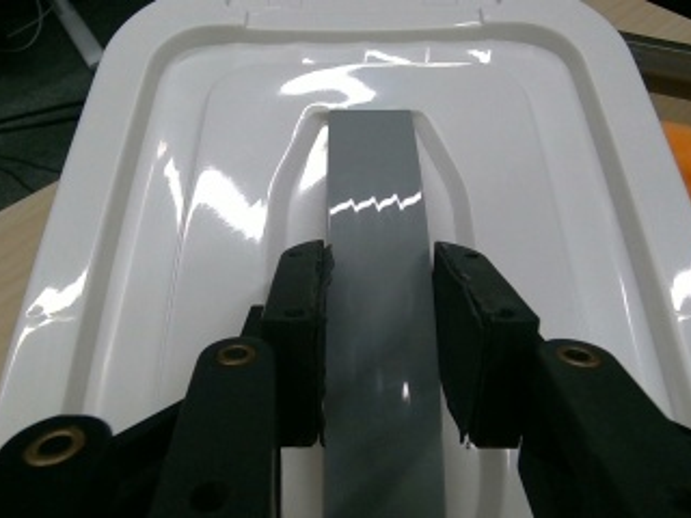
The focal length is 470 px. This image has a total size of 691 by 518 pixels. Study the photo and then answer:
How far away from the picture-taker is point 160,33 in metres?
0.149

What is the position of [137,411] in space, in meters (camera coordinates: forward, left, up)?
(0.095, 0.043, -0.031)

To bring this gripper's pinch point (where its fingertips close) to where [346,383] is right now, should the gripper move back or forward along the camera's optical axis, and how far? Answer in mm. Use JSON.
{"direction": "back", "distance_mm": 25}

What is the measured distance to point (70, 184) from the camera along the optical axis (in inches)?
4.61

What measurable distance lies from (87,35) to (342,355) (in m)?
1.861

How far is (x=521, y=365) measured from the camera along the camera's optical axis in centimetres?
7.3

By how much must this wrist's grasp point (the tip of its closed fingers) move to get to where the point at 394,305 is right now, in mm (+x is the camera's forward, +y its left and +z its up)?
(-19, -1, -2)

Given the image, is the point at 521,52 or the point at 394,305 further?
the point at 521,52

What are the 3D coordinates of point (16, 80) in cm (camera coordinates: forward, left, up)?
(150.1, 107.1, 57.9)

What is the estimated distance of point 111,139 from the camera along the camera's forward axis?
125mm

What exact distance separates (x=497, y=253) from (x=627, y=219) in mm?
33

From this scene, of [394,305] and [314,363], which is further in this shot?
[394,305]

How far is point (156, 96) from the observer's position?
0.141 meters

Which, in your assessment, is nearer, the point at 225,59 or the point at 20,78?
the point at 225,59

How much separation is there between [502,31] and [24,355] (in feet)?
0.525

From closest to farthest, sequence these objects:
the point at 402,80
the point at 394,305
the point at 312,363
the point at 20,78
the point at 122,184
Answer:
1. the point at 312,363
2. the point at 394,305
3. the point at 122,184
4. the point at 402,80
5. the point at 20,78

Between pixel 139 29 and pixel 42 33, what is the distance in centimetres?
192.8

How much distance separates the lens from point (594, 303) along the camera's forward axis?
10.5cm

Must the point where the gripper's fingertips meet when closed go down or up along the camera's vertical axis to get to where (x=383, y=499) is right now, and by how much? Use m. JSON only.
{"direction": "down", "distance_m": 0.035}

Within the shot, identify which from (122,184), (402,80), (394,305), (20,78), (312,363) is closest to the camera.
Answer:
(312,363)

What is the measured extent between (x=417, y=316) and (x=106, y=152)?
92 mm

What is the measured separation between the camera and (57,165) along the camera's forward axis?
4.267ft

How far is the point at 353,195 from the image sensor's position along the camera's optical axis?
0.339ft

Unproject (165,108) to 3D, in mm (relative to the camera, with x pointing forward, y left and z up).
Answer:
(139, 54, 45)

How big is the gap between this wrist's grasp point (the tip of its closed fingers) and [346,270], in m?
0.020

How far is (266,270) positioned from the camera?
0.107m

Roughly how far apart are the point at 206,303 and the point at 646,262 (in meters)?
0.099
